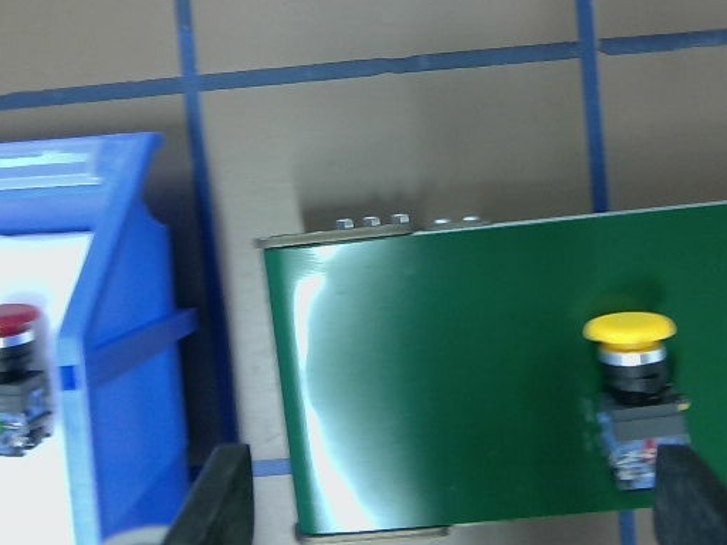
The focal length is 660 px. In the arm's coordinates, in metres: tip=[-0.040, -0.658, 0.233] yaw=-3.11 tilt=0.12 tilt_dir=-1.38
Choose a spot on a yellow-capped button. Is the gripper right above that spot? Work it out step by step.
Yellow-capped button: pixel (629, 331)
Going straight down, the gripper lands at: (443, 337)
Offset right in the picture ≈ 0.089 m
Offset up in the picture ≈ 0.003 m
Picture right, in the arm's axes = (cos(yaw), sin(yaw)) = (cos(-3.11), sin(-3.11)) = (-1.000, -0.032)
Picture up, in the arm's axes = (-sin(yaw), cos(yaw)) = (0.032, -1.000)
Move = offset right * picture right + offset up * picture up = 0.089 * (-1.000, -0.032) + 0.003 * (0.032, -1.000) = (-0.089, -0.006) m
Goal = tip + move = (-0.040, -0.658) + (-0.089, -0.006) = (-0.129, -0.664) m
Length of the move = sqrt((-0.089)^2 + (-0.006)^2) = 0.089 m
Lined up (within 0.02 m)? 0.089 >= 0.02, so no
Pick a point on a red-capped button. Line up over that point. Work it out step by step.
Red-capped button: pixel (2, 318)
Going straight down, the gripper lands at: (443, 337)
Offset right in the picture ≈ -0.232 m
Offset up in the picture ≈ 0.013 m
Picture right, in the arm's axes = (cos(yaw), sin(yaw)) = (cos(-3.11), sin(-3.11)) = (-1.000, -0.032)
Picture up, in the arm's axes = (-sin(yaw), cos(yaw)) = (0.032, -1.000)
Move = offset right * picture right + offset up * picture up = -0.232 * (-1.000, -0.032) + 0.013 * (0.032, -1.000) = (0.232, -0.006) m
Goal = tip + move = (-0.040, -0.658) + (0.232, -0.006) = (0.192, -0.664) m
Length of the move = sqrt(0.232^2 + (-0.006)^2) = 0.232 m
Lined up to begin with (within 0.02 m)? 0.232 >= 0.02, so no
